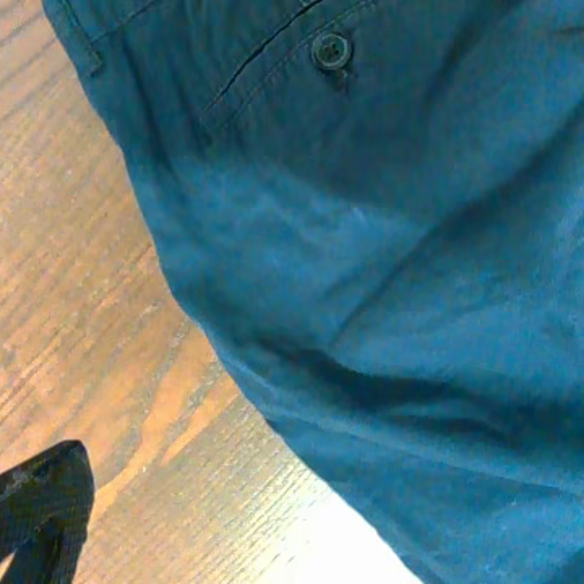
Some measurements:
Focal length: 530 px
### Which ways, and how much each, should the gripper shift so its fingertips land on the navy garment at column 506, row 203?
5.5 centimeters to the right, 2.3 centimeters up and 10.6 centimeters forward in the gripper frame.

